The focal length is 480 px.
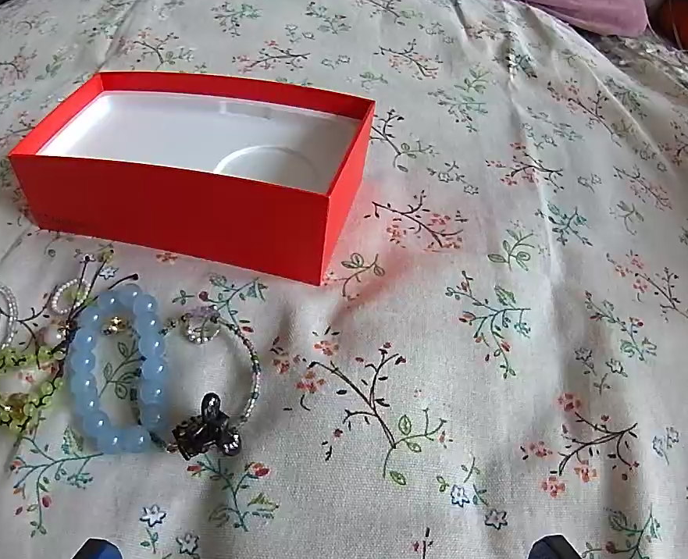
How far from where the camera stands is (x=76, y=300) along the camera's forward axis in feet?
0.70

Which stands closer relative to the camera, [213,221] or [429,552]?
[429,552]

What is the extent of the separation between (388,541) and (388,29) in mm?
416

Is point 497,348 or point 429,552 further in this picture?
point 497,348

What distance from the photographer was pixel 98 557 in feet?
0.26

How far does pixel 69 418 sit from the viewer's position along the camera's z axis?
0.588 feet

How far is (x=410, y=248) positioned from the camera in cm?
25.9

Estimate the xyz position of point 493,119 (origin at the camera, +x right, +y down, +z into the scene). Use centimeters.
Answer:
(11.4, -13.0, 35.1)

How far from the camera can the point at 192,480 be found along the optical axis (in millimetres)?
169

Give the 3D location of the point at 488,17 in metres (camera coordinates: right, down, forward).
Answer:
(0.149, -0.288, 0.444)

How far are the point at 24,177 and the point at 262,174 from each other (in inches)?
5.24

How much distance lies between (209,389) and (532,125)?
31.2 centimetres

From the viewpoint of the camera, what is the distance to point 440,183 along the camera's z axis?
29.9 centimetres

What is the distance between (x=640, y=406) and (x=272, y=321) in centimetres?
18.4

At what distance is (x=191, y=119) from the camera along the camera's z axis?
0.858 feet

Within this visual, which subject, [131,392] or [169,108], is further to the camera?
[169,108]

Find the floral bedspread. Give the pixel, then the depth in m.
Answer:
(561, 340), 0.229 m

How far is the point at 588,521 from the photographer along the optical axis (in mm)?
165
